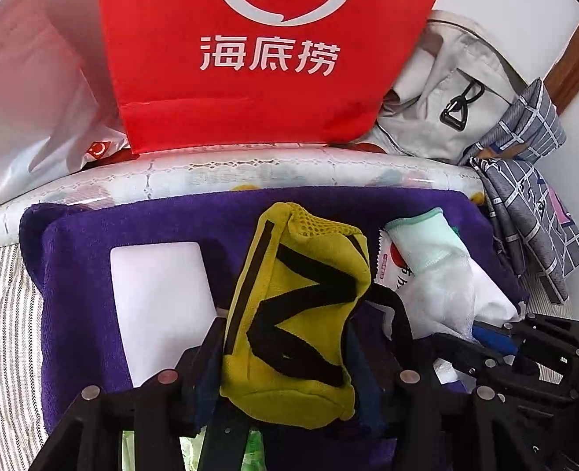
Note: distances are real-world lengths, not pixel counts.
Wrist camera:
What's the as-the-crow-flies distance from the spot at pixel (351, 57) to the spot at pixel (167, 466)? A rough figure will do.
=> 0.24 metres
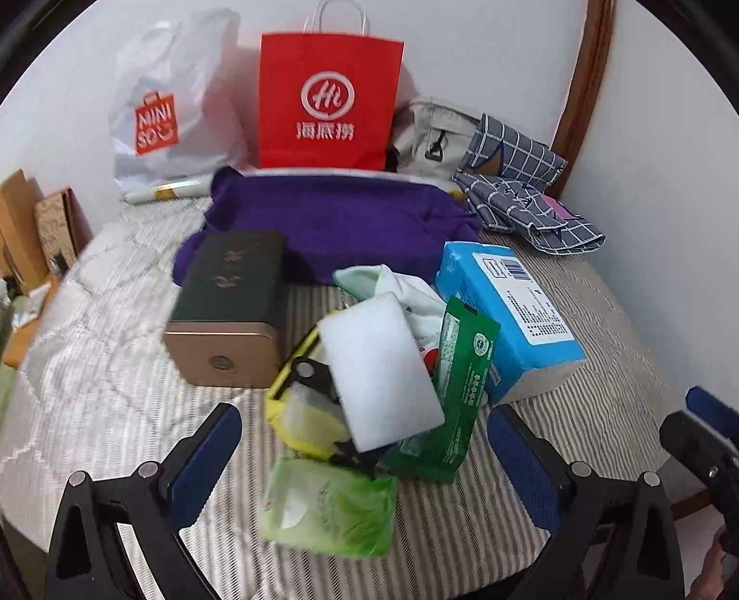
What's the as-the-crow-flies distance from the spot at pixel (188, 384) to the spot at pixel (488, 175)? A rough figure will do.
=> 0.56 metres
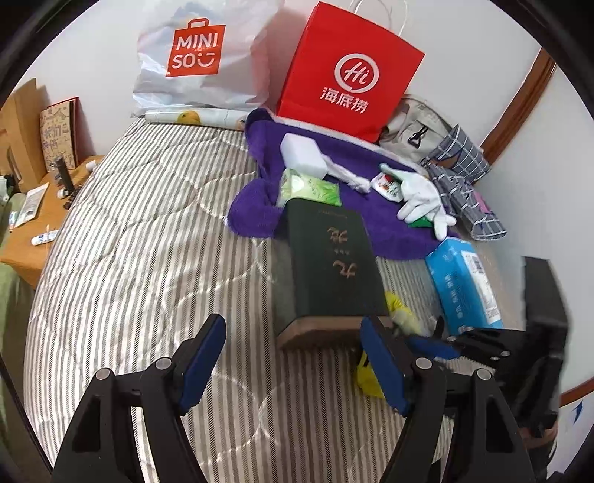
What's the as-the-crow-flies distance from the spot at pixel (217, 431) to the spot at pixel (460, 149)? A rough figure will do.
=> 0.66 metres
